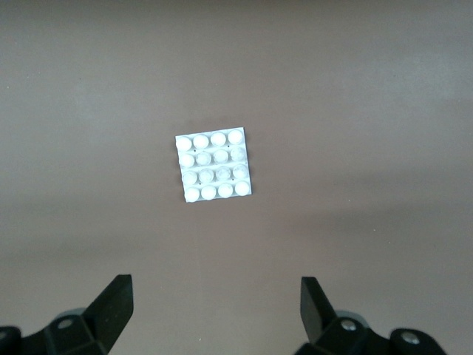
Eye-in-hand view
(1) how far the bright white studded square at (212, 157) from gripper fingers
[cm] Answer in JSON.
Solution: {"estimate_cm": 38.4}
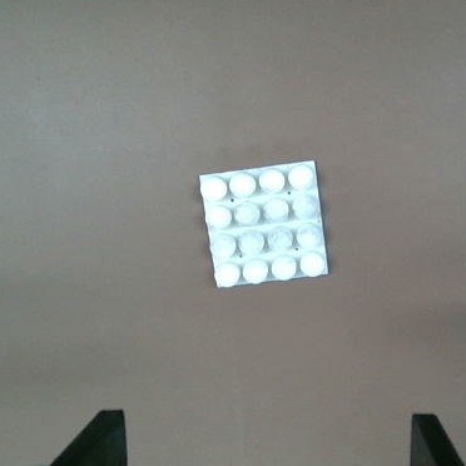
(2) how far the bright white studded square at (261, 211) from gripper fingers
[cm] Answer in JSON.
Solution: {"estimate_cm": 38.4}
